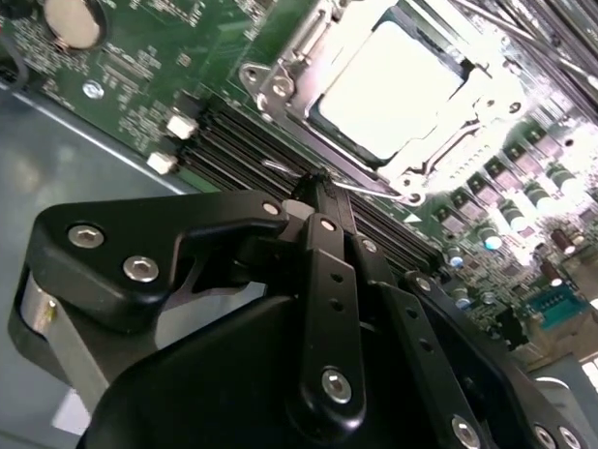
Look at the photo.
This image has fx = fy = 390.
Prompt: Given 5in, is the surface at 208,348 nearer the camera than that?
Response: yes

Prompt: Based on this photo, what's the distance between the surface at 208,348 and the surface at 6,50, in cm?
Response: 16.8cm

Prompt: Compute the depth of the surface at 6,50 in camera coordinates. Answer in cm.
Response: 15.8cm

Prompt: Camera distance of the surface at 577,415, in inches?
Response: 7.2in

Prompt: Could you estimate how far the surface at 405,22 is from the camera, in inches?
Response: 5.6in

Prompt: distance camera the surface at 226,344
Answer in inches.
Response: 2.8in

